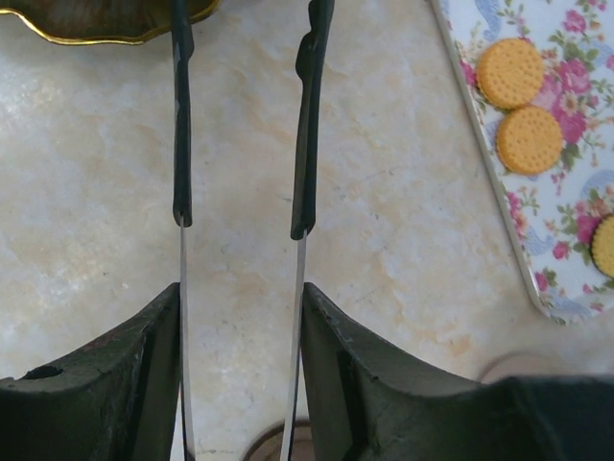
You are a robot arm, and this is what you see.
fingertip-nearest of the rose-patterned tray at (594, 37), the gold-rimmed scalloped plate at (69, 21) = The gold-rimmed scalloped plate
